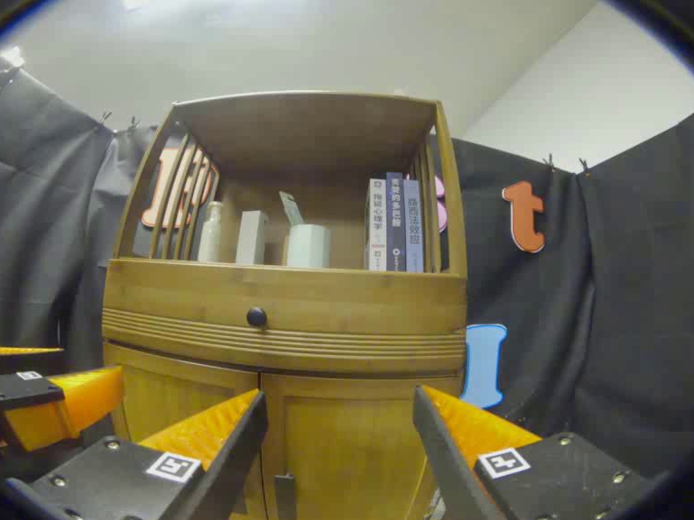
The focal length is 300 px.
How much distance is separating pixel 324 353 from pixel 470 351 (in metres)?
0.683

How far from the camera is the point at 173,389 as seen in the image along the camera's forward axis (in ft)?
1.130

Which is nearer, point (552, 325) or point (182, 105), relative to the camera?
point (182, 105)

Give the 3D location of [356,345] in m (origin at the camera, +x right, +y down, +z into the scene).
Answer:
(0.014, 0.128, 0.366)

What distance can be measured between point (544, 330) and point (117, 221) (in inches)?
55.40

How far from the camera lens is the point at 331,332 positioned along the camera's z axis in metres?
0.368

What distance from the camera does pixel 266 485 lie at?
31.3cm

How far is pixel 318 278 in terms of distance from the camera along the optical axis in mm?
384

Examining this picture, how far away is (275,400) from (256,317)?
0.137 metres

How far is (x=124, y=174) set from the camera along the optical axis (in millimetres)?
666

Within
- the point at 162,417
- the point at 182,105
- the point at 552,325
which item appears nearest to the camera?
the point at 162,417

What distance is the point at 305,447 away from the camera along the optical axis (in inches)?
13.26

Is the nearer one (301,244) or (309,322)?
(309,322)

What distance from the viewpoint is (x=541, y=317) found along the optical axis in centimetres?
82.7

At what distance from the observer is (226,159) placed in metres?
0.711

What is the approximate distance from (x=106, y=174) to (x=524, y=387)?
5.205ft

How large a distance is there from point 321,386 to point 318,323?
0.330 feet

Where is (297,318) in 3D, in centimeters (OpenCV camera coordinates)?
(-6.5, 8.8, 37.0)

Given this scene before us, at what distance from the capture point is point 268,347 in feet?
1.176

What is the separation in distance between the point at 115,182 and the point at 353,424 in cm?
95.0

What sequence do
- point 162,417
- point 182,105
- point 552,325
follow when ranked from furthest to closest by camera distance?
point 552,325
point 182,105
point 162,417

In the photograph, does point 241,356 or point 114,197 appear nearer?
point 241,356

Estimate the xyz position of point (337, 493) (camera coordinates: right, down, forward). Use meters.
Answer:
(-0.012, 0.423, 0.320)
